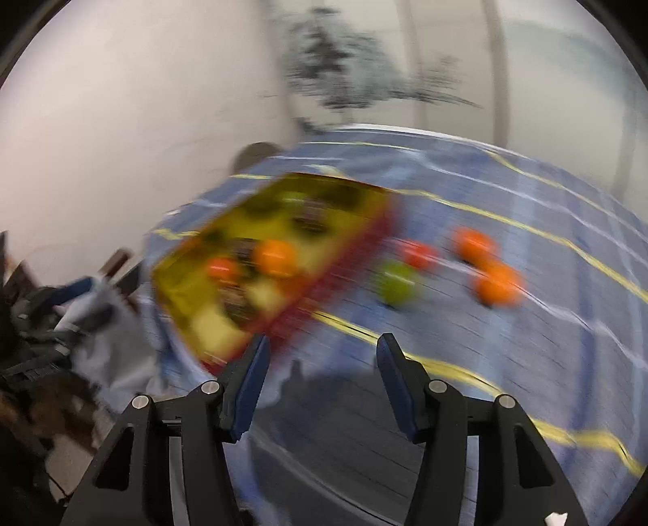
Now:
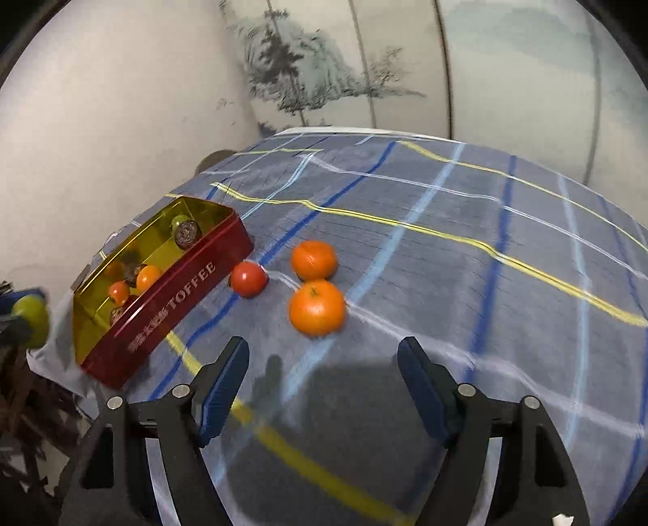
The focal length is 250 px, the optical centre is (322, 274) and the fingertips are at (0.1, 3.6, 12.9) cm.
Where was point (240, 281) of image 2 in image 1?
[416, 262]
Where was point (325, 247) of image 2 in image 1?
[484, 238]
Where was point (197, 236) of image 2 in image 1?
[327, 214]
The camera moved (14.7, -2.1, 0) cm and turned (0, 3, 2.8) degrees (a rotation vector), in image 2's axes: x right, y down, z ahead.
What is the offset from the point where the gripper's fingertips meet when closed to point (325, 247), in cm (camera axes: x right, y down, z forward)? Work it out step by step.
Same point in image 1: (484, 238)
Lens distortion: too large to triangulate
Depth by eye ≈ 20.9 cm
Right of the camera = (x − centre x) × depth ÷ focal length = (325 − 322) × 20.9 ÷ 250 = 0.3 cm
Down from the camera = (y − centre y) × depth ÷ focal length = (247 − 274) × 20.9 ÷ 250 = -2.3 cm
Offset = (right, down, depth) − fingertips = (0.3, -2.3, 20.9) − (0.1, 3.6, 12.9) = (0.2, -5.9, 8.0) cm
Between the fingers? no
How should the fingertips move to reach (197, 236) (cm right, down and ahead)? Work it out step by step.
Same point in image 1: (327, 214)
Lens distortion: too large to triangulate
Depth by eye ≈ 29.0 cm
Right of the camera ≈ -16.1 cm
Down from the camera ≈ -5.0 cm
Offset = (right, down, depth) − fingertips = (-16.1, -5.0, 29.0) − (0.1, 3.6, 12.9) = (-16.2, -8.6, 16.1) cm
Between the fingers? no
